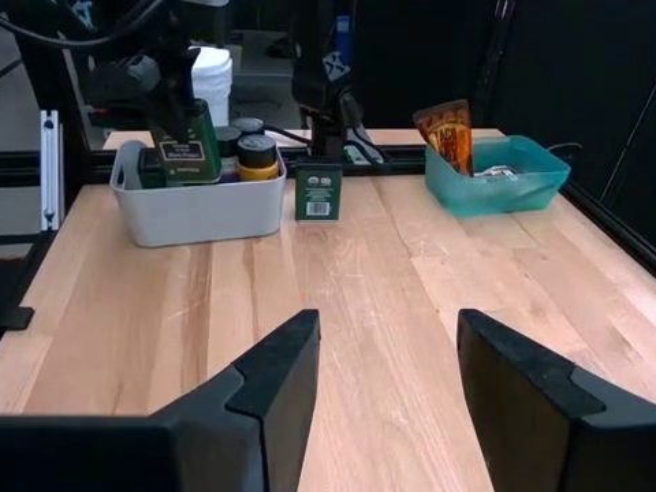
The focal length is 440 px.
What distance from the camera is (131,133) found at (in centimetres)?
76.5

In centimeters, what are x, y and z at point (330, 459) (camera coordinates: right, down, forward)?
(0.2, 16.3, 33.4)

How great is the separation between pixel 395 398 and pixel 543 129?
1.299 m

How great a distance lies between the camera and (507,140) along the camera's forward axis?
71.3 centimetres

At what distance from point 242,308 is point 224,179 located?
0.160m

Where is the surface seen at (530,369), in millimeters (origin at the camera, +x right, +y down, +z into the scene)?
(33, 20, 71)

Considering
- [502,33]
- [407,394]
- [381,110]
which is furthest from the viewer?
[381,110]

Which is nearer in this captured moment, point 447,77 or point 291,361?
point 291,361

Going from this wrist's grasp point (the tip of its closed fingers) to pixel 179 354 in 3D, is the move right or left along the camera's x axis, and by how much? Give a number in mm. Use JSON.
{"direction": "left", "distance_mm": 150}

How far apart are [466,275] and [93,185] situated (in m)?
0.523

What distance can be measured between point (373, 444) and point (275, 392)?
1.031 ft

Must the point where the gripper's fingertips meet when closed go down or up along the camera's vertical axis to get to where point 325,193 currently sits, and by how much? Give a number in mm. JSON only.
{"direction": "up", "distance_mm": 87}

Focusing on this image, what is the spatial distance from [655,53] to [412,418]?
1.433 metres

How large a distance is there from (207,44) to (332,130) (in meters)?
0.285

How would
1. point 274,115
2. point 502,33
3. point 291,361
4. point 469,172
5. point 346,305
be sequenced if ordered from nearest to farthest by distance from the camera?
point 291,361 → point 346,305 → point 469,172 → point 502,33 → point 274,115

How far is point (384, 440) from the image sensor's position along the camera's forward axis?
0.347m

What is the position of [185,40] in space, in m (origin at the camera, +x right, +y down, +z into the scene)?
(-0.125, -0.181, 0.391)

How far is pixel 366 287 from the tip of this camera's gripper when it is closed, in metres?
0.385

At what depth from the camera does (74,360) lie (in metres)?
0.397

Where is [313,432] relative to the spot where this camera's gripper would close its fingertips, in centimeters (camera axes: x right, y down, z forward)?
(-2.6, 13.0, 24.3)

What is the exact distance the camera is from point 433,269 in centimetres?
52.4

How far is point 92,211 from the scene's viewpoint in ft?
1.905

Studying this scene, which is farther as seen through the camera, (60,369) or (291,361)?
(60,369)

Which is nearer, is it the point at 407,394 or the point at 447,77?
the point at 407,394

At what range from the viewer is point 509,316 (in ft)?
1.528

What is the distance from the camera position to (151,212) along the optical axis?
494 mm

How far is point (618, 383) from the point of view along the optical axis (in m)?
0.401
